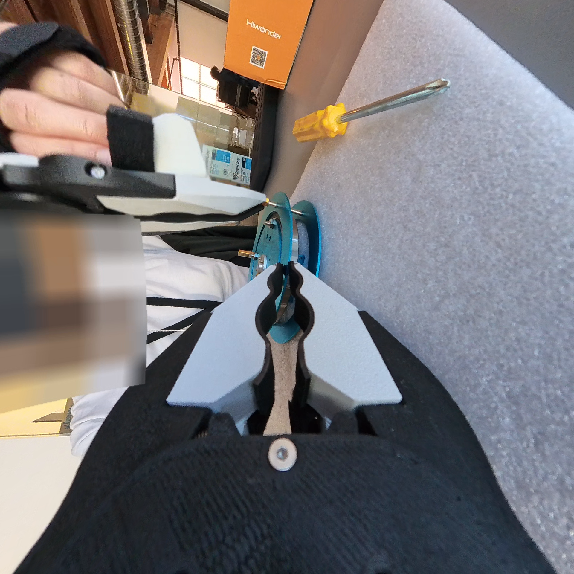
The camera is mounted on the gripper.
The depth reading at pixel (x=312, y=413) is 14.1 cm.
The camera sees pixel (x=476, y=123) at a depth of 7.1 cm.
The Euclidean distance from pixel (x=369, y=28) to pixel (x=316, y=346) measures 18.8 cm.
